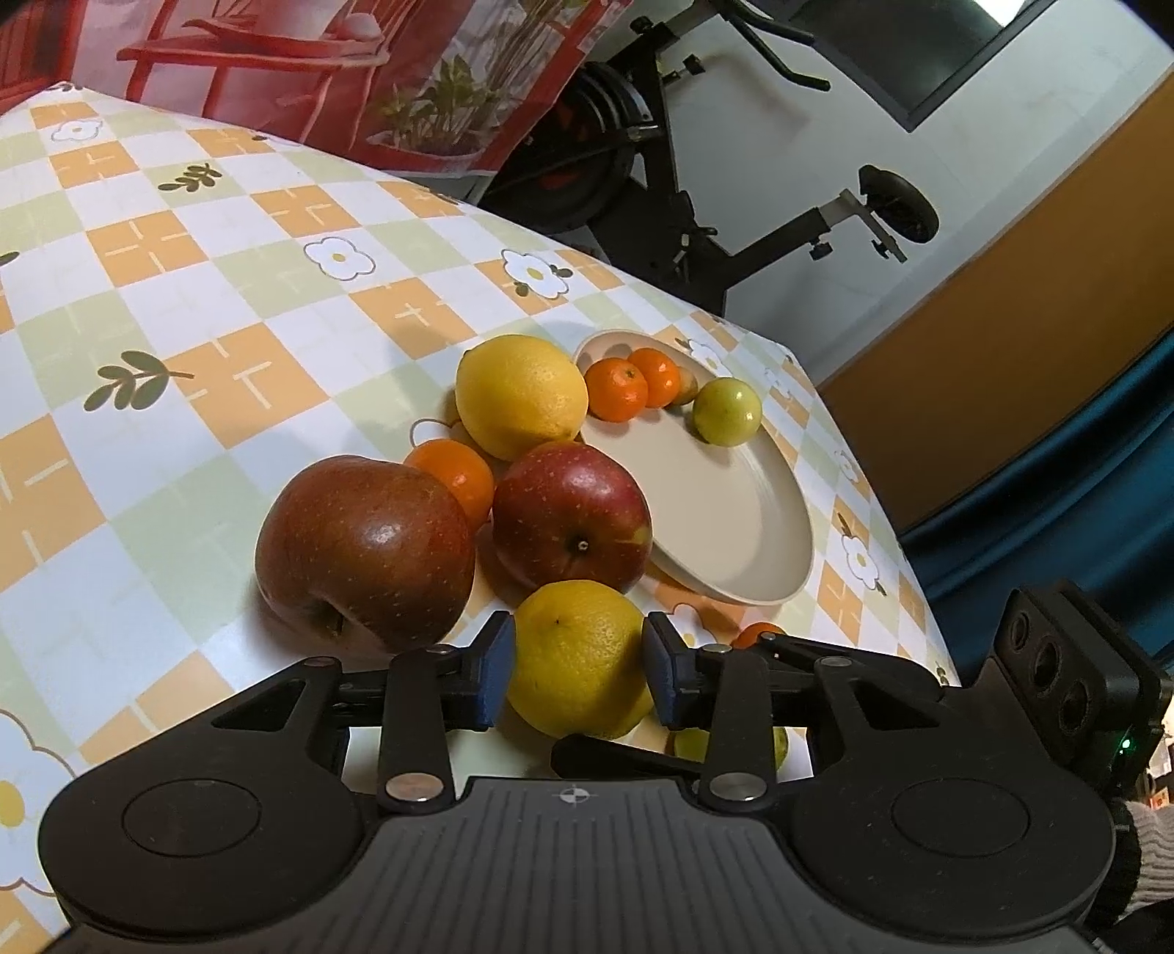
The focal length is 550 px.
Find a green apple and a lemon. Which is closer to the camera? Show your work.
Green apple: at (727, 409), depth ≈ 34.7 cm
Lemon: at (519, 392), depth ≈ 22.2 cm
Depths: 22.2 < 34.7
Answer: lemon
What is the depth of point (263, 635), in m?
0.153
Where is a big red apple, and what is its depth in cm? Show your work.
Position in the image: (572, 514)
Endpoints: (492, 512), (650, 518)
Size in the image = √((650 − 492)² + (518 − 512)²) = 158 px
Real size ≈ 5.8 cm
Distance from the camera = focal length × real size ÷ size in the image = 550 × 5.8 ÷ 158 = 20.2 cm
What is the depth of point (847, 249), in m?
1.227
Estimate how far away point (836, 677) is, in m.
0.088
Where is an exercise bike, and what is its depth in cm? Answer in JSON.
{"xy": [569, 177], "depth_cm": 119.5}
